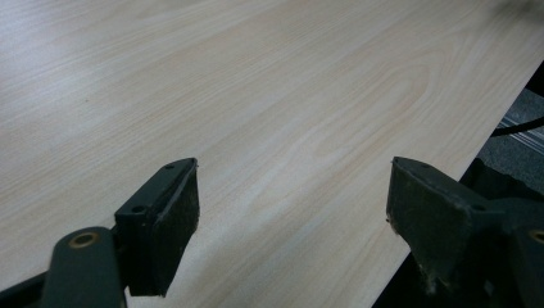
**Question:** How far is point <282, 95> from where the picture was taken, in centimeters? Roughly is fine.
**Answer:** About 18 cm from the camera.

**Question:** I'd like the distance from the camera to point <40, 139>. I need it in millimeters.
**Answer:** I'd say 148 mm.

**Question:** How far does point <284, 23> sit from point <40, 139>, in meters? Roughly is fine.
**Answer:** Roughly 0.19 m in a straight line.

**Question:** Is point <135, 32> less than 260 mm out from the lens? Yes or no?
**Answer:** Yes

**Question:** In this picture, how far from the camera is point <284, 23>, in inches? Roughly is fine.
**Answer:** Estimated at 9 in.

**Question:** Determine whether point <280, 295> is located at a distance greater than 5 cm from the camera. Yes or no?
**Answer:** Yes

